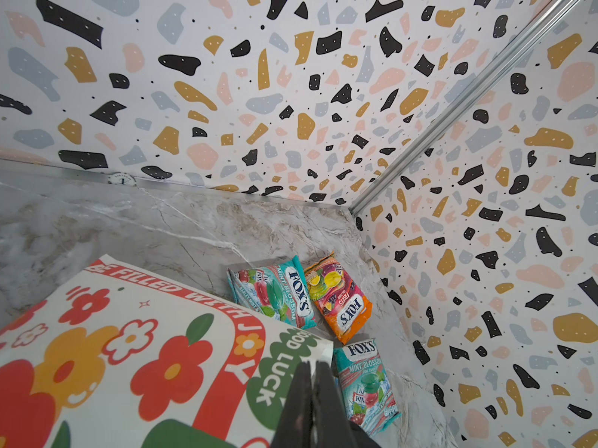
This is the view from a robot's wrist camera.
Question: What depth does the camera see pixel (585, 387) at, in millimetres? No need to be exact. Just the number.
Answer: 423

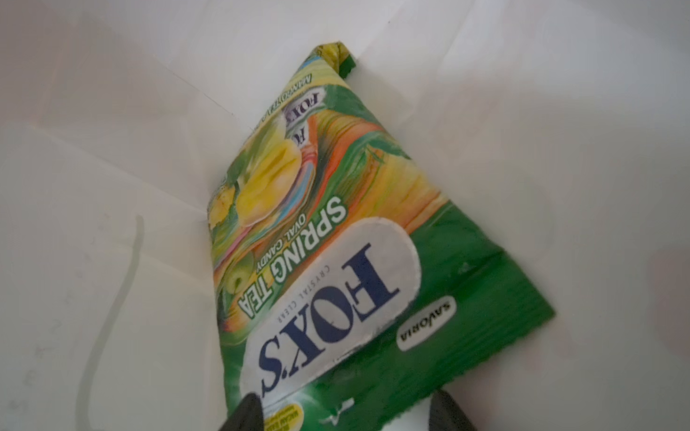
Question: What depth does the camera see pixel (270, 150) at, in millimetres? No need to be exact. Just the number.
Answer: 162

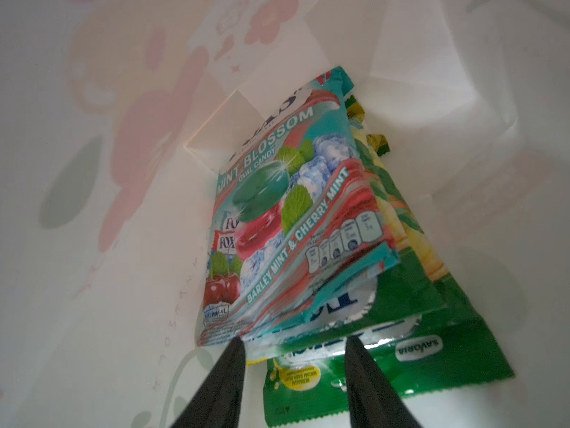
Question: What depth does the camera see pixel (399, 131) at, in millimetres? No need to be exact. Just the number.
Answer: 191

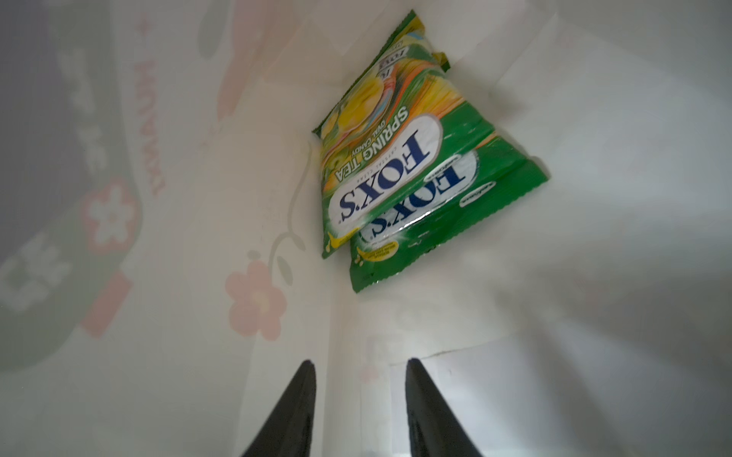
Question: What depth does the camera see pixel (429, 129) at, in millimetres? No need to be exact. Just the number.
Answer: 155

